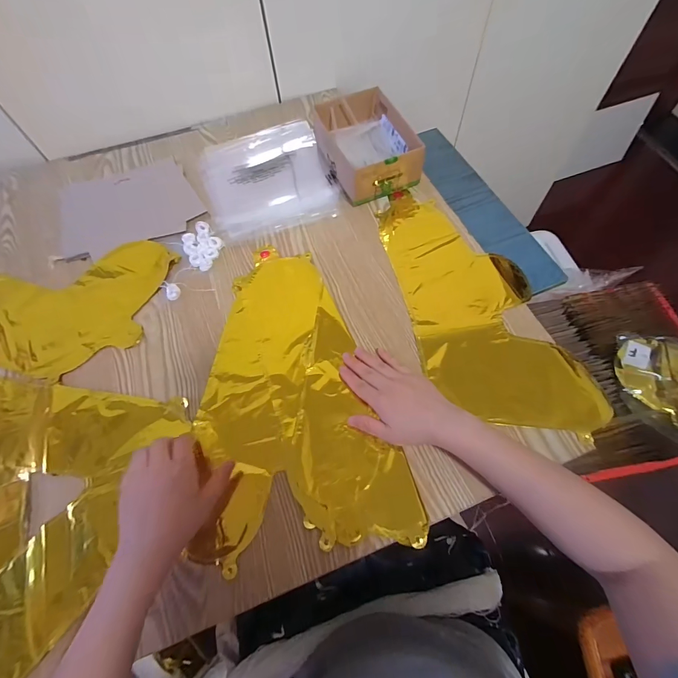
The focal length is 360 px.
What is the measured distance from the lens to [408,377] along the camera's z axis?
43.2 centimetres

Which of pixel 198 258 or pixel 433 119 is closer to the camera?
pixel 198 258

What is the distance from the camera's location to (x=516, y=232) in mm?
567

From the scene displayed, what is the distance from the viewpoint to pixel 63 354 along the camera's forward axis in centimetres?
49.4

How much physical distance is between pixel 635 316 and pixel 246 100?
93.5 centimetres

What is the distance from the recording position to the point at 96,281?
1.801ft

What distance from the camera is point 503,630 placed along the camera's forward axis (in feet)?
1.627

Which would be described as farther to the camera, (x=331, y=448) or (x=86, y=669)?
(x=331, y=448)

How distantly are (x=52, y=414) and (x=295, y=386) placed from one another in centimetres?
30.4

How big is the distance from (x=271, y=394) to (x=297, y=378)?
1.49 inches

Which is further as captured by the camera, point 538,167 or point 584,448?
point 538,167

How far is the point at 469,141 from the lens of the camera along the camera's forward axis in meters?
1.428

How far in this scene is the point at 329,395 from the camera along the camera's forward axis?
0.445 meters

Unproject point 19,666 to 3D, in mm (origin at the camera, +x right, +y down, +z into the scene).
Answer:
(-307, 315, 344)

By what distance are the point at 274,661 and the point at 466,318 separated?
1.695 feet

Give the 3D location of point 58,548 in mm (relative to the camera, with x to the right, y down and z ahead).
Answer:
(-305, 227, 388)

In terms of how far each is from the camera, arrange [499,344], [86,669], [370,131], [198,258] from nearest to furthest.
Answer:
[86,669]
[499,344]
[198,258]
[370,131]

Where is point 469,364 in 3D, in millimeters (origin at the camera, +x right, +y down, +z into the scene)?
(168, 33, 460)

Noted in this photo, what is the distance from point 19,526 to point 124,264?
1.199ft

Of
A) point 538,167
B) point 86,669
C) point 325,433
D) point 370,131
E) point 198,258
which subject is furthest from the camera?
point 538,167

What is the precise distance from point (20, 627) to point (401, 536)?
1.284ft

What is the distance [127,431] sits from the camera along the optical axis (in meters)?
0.439

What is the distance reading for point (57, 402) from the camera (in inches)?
17.91
